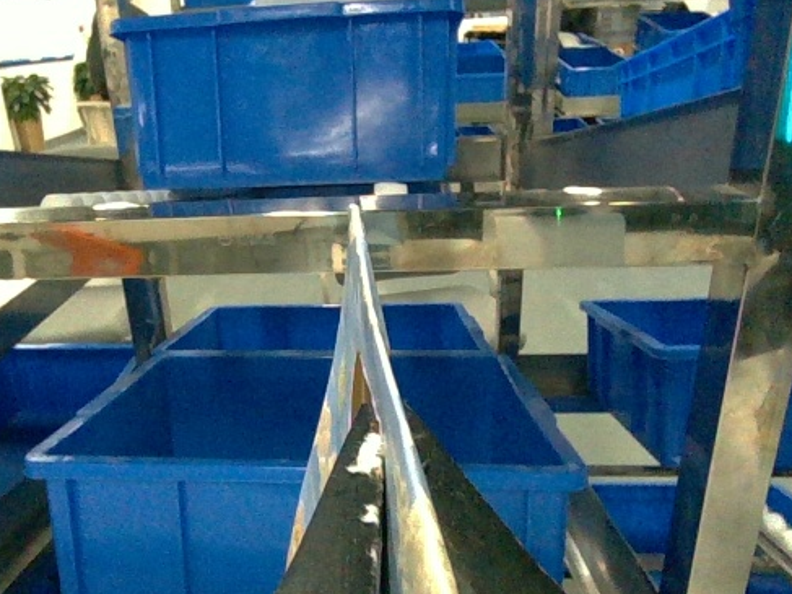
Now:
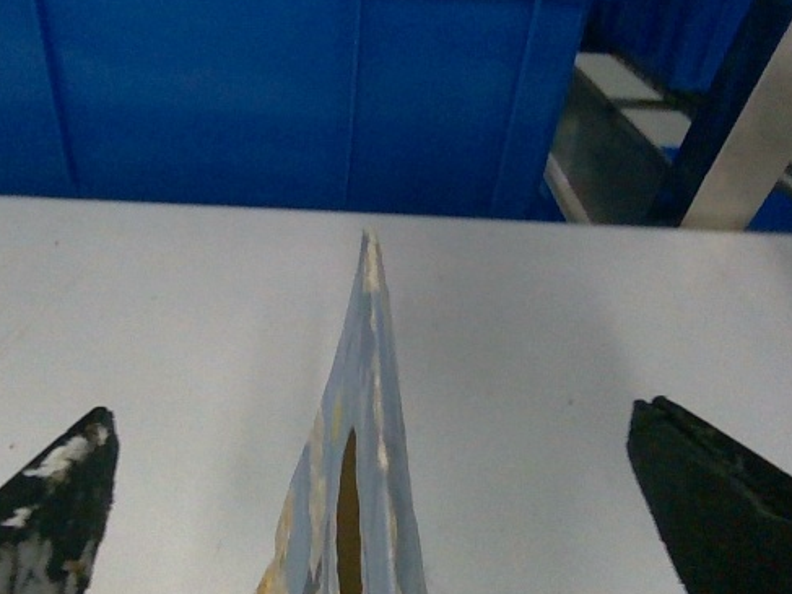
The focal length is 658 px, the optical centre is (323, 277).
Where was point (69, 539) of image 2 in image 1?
on the gripper
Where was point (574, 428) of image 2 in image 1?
out of view
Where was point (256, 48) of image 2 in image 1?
hidden
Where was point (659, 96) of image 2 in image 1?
[658, 463]
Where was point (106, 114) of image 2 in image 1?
[220, 569]
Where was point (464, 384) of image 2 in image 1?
out of view
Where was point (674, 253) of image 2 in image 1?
out of view
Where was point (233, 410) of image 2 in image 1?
out of view
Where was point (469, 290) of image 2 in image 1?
out of view
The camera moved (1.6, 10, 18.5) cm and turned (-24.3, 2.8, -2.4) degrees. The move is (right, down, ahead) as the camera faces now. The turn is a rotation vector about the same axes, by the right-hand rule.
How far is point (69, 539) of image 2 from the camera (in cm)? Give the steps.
Match in image 1: it moves with the camera, so can't triangulate
Depth by eye: about 8.0 cm
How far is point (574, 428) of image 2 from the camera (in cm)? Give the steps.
Match in image 1: out of view, so can't triangulate
Depth by eye: about 27.7 cm
